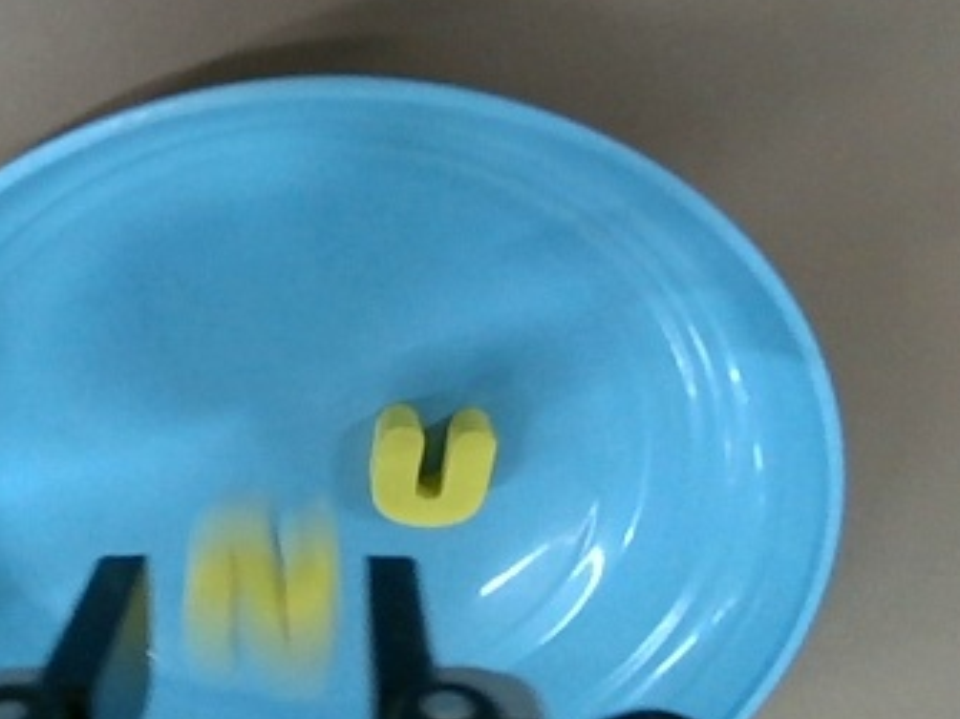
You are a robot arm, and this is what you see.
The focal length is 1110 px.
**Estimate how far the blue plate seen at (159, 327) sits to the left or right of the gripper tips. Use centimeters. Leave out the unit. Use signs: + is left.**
2.0

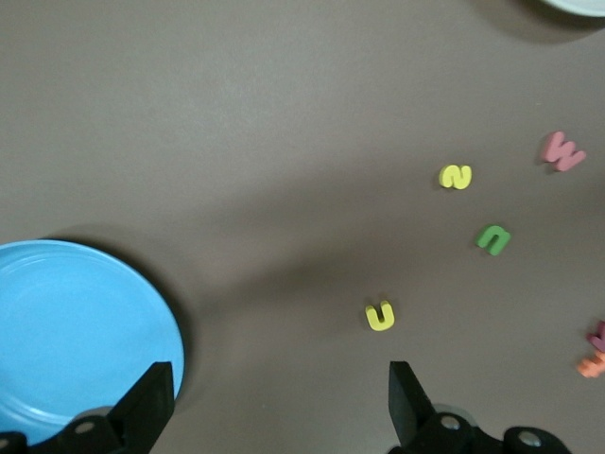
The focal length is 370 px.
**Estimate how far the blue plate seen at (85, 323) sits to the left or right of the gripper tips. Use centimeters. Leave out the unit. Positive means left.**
17.7

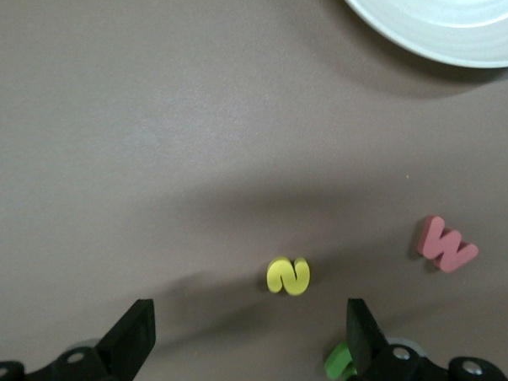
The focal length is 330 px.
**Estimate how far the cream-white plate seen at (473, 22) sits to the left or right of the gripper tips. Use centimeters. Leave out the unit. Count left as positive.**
-12.5

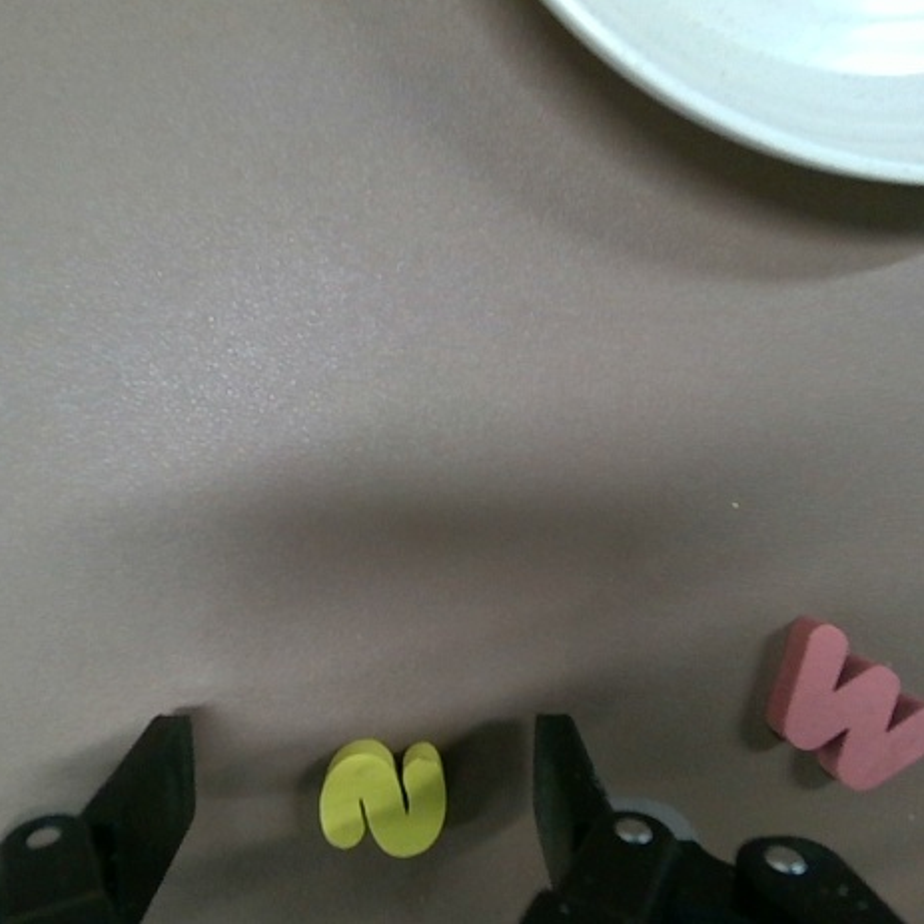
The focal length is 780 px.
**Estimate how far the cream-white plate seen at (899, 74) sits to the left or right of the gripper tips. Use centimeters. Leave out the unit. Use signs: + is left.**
-10.6

